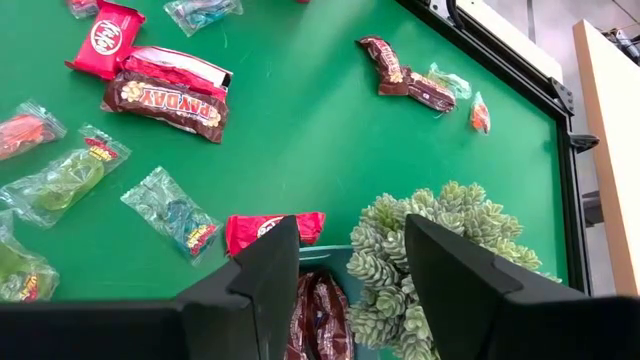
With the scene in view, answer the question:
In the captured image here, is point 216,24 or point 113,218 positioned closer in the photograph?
point 113,218

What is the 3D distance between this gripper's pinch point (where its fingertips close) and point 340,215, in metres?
0.215

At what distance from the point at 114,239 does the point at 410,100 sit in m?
0.368

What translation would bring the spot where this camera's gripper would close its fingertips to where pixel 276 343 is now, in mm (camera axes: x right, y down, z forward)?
(-21, 20, -34)

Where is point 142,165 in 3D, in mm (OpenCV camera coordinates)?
(-142, -10, 258)

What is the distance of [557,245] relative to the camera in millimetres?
465

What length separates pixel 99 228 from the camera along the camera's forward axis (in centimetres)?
23.1

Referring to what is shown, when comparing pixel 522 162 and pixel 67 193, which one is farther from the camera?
pixel 522 162

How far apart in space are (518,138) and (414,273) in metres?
0.523

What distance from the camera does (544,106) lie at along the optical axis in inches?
22.82

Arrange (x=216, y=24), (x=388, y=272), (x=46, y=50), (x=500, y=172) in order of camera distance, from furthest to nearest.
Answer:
(x=500, y=172), (x=216, y=24), (x=46, y=50), (x=388, y=272)

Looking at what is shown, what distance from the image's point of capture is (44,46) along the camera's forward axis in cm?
25.8

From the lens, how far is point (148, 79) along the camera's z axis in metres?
0.264

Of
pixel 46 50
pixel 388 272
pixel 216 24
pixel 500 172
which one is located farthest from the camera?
pixel 500 172

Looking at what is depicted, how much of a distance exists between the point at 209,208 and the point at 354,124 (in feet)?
0.623

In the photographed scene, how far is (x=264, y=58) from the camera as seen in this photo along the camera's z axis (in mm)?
352

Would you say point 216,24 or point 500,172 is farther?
point 500,172

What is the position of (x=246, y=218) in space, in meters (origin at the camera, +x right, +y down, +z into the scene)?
(-0.060, 0.033, 0.266)

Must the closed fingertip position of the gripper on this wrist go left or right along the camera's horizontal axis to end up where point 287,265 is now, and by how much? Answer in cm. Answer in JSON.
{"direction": "left", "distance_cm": 1.9}

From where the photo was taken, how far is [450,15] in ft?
1.719

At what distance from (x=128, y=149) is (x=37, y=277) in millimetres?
105

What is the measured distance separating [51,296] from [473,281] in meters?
0.254

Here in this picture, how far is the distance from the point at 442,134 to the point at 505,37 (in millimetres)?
316

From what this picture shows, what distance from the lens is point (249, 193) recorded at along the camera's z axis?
0.289 m

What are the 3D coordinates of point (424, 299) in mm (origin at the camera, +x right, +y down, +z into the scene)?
(29, 34, 89)

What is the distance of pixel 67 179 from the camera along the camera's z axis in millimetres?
226

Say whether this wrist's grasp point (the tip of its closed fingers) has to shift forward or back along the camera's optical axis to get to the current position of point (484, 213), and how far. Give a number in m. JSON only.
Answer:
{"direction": "forward", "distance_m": 0.105}
